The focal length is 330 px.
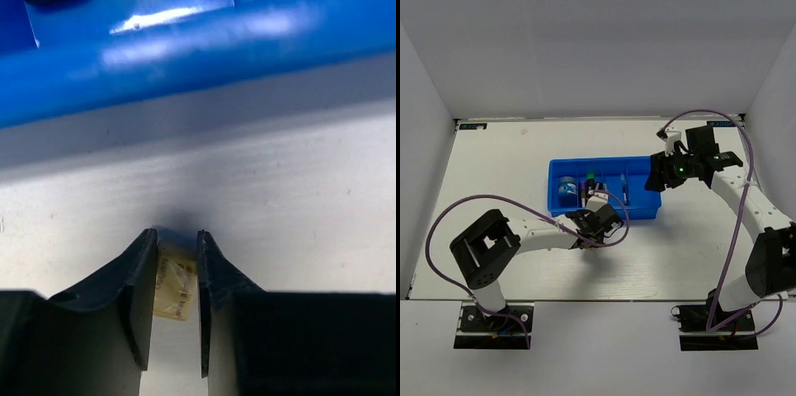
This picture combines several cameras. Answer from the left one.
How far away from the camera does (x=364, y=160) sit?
0.474 ft

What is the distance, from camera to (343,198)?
0.489ft

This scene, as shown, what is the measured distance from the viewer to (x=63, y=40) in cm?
12.5

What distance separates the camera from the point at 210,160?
0.473 ft

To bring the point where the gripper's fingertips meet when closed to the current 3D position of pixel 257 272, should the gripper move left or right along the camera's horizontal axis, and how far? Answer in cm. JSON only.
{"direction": "right", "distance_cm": 3.8}

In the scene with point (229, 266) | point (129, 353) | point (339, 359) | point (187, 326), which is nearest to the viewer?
point (339, 359)

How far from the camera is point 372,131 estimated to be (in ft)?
0.46

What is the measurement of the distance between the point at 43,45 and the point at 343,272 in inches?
6.56

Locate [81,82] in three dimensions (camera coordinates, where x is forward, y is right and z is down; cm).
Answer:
(11.4, -4.1, -4.1)

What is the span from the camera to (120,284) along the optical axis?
0.275ft

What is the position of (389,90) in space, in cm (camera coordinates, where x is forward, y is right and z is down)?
(13.7, 8.0, -4.5)

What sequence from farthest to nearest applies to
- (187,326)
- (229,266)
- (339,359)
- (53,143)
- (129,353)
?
(187,326) → (53,143) → (229,266) → (129,353) → (339,359)

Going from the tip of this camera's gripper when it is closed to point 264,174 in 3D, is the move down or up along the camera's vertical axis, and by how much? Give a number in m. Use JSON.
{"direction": "up", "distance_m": 0.029}

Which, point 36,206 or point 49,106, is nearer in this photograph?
point 49,106

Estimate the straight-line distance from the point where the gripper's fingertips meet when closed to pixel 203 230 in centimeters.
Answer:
1.2

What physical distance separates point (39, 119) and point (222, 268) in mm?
89

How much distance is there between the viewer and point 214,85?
0.402 ft

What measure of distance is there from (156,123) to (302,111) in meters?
0.06

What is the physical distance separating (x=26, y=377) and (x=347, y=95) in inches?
5.72

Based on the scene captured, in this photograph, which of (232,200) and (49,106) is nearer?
(49,106)

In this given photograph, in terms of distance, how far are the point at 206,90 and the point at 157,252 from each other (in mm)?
72

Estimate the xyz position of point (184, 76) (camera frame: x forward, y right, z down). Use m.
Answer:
(0.114, -0.005, -0.043)

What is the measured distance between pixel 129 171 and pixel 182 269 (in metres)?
0.05

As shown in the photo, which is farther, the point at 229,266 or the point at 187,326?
the point at 187,326

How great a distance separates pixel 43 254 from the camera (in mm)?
156

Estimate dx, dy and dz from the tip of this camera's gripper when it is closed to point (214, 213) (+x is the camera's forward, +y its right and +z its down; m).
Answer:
(0.002, 0.017, -0.011)

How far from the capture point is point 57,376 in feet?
0.14
